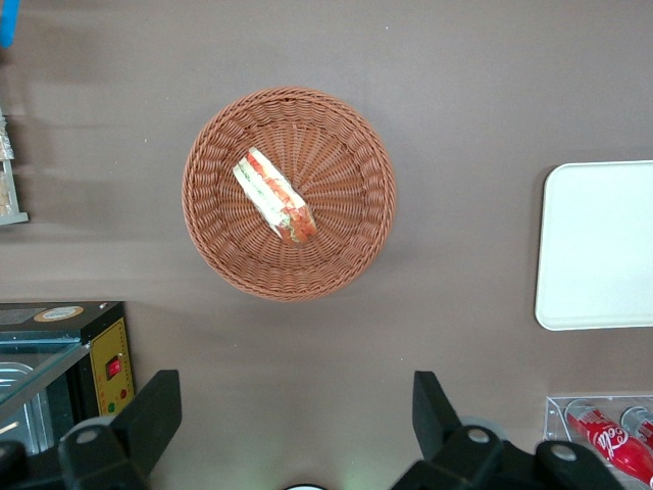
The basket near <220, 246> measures 29 cm across.
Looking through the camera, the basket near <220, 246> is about 58 cm away.
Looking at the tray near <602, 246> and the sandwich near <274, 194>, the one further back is the tray.
